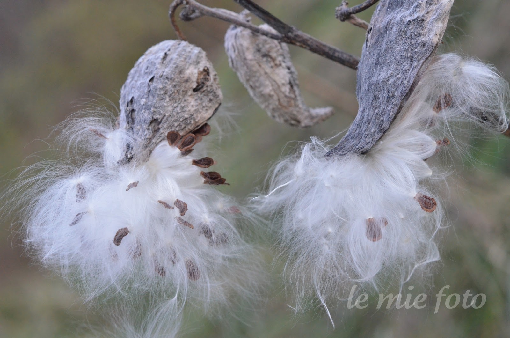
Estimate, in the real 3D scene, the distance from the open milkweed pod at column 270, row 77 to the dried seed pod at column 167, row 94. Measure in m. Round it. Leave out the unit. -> 0.05
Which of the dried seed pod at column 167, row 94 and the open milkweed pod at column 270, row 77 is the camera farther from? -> open milkweed pod
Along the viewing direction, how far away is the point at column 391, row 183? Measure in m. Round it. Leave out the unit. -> 0.17
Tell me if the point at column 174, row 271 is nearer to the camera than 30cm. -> yep
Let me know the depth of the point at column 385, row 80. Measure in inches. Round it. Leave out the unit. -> 6
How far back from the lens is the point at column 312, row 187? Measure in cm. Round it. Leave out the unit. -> 18
